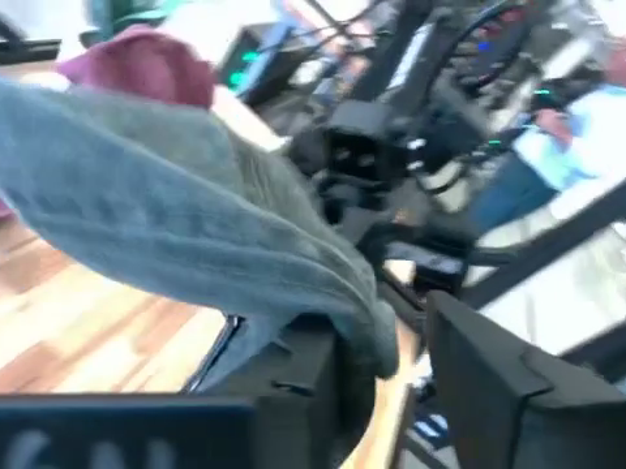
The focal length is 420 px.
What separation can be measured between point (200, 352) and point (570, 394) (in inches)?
19.85

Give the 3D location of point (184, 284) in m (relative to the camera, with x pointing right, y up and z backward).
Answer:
(-0.029, -0.011, -0.098)

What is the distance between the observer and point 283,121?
2467 mm

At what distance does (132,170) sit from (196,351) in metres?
0.459

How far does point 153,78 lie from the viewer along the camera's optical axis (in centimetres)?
51.2

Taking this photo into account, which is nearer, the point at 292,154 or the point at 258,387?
the point at 258,387

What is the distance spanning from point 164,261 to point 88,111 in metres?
0.035

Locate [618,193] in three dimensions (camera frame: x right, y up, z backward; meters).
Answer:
(0.408, 0.055, -0.521)

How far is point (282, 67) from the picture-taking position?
2171mm

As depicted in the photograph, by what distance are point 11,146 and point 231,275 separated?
0.053m

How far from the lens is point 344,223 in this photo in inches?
11.00

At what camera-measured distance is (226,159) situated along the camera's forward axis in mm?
100

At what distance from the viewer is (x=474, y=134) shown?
0.312 m

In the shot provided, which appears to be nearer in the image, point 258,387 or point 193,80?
point 258,387

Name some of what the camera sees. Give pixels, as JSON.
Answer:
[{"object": "person", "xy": [588, 117]}]

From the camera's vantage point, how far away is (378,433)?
589 mm

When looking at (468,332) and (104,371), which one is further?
(104,371)

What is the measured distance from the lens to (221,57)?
7.562 feet
